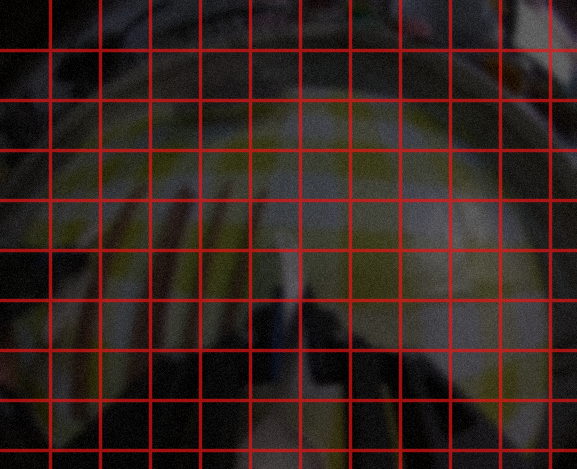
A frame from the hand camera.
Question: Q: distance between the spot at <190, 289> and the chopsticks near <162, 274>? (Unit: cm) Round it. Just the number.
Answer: 3

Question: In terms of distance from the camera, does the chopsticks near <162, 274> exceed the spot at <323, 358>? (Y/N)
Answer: Y

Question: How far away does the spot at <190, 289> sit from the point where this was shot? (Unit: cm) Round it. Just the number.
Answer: 14

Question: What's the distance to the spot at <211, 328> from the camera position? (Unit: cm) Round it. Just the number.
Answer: 13

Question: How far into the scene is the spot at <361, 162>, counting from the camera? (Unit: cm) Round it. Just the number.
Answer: 20

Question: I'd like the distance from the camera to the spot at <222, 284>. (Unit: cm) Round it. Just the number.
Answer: 14

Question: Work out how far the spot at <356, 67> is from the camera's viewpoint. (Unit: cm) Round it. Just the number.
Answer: 46

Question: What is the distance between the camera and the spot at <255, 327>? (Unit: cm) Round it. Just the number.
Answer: 9

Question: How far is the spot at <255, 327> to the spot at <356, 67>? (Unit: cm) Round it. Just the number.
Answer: 66

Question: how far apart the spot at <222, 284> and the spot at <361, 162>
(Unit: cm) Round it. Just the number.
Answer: 17

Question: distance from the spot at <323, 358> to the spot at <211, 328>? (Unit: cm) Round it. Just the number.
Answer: 9

